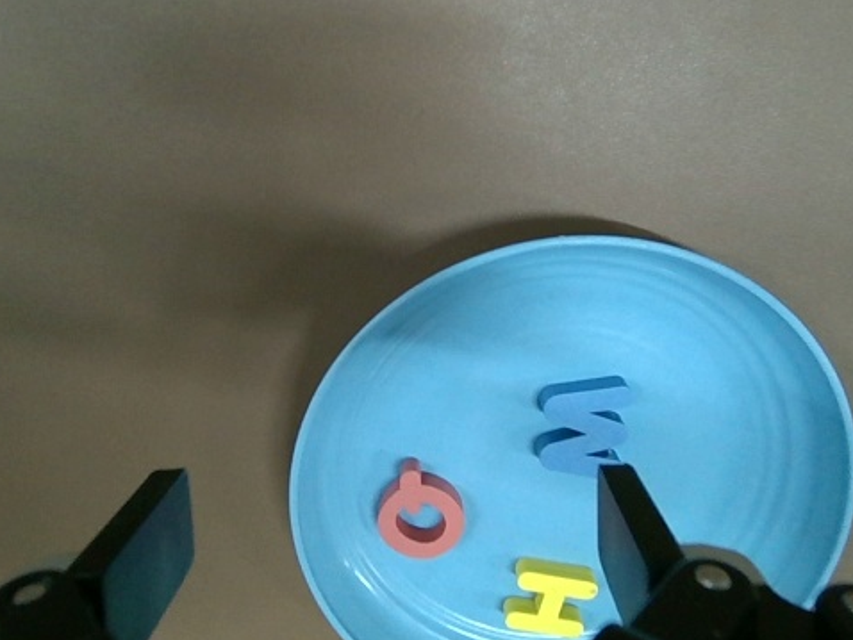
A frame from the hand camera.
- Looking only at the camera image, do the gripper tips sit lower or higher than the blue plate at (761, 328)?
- lower
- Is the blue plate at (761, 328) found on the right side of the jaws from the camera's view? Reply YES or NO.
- YES
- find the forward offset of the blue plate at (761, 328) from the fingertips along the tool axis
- 7.1 cm
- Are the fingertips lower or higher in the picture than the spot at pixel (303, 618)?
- higher
